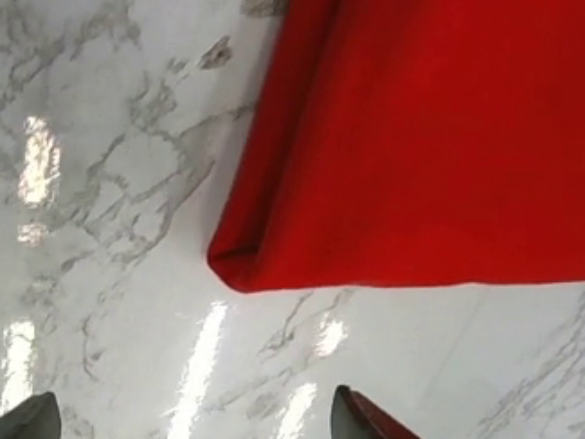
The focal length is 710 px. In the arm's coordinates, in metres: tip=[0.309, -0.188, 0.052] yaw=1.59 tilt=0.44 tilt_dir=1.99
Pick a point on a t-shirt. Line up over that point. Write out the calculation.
T-shirt: at (477, 83)
Spot straight below the gripper: (122, 288)
Error right in the image ≈ 0.092 m
Error up in the image ≈ 0.042 m
Image right, in the arm's axes = (cos(yaw), sin(yaw)) = (cos(1.59), sin(1.59)) = (-0.019, 1.000)
Image up, in the arm's axes = (-sin(yaw), cos(yaw)) = (-1.000, -0.019)
Move = error right * image right + error up * image up = 0.092 * (-0.019, 1.000) + 0.042 * (-1.000, -0.019) = (-0.044, 0.091) m
Target = tip + move = (0.309, -0.188) + (-0.044, 0.091) = (0.265, -0.097) m
Distance to move = sqrt((-0.044)^2 + 0.091^2) = 0.101 m
Lined up before the move (within 0.02 m)? 0.101 >= 0.02, so no
